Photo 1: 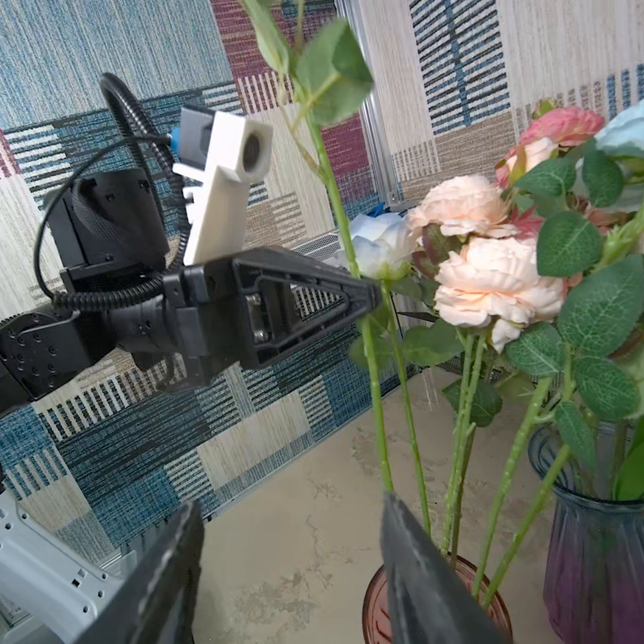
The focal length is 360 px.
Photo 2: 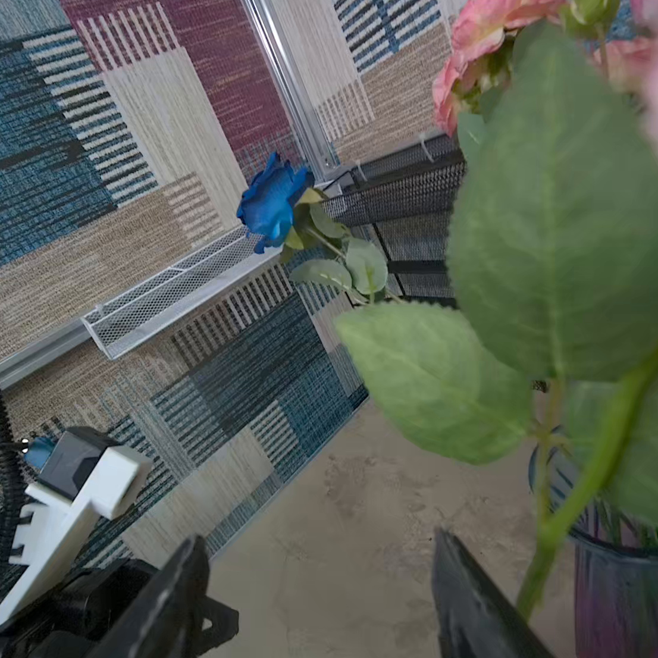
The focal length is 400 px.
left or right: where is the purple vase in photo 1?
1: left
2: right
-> 2
